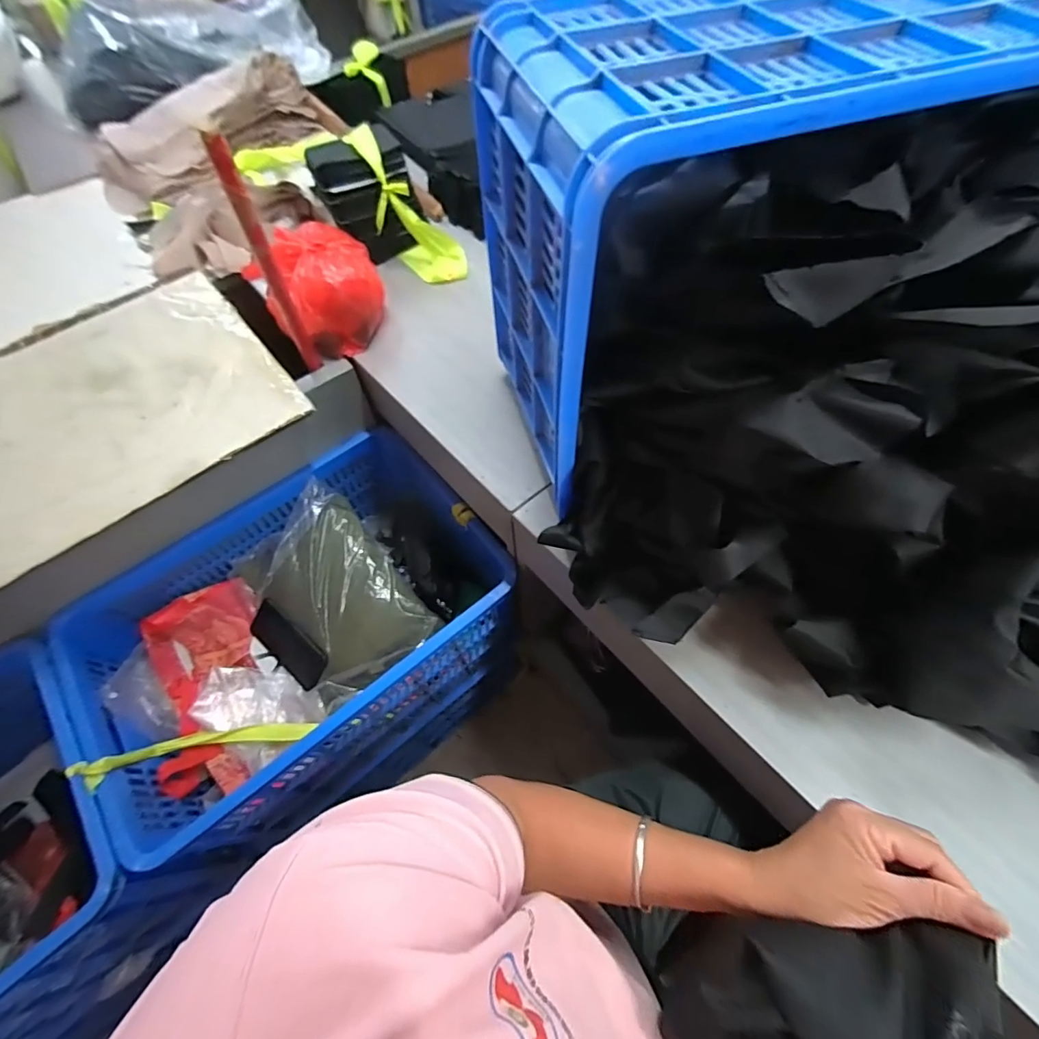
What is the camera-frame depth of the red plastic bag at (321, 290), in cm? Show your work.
Edges: (306, 222), (364, 351)
Real size across the line of sight ≈ 23.1 cm
Apparent size = √((364 - 306)² + (351 - 222)²) = 141 px
Focal length ≈ 480 px
Distance from the camera = focal length × real size / apparent size = 480 × 23.1 / 141 = 78.6 cm
